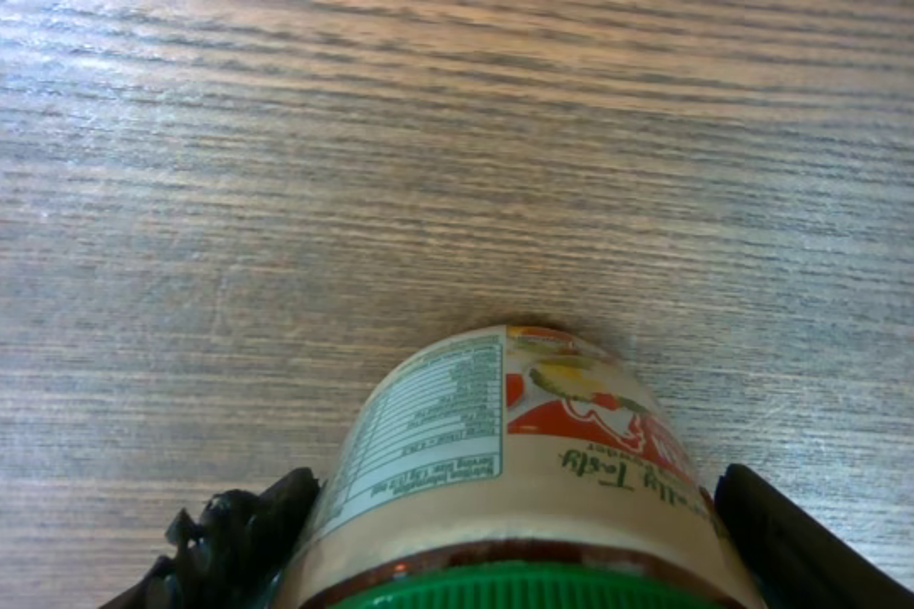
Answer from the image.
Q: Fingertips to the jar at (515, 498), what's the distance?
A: 3.5 centimeters from the fingertips.
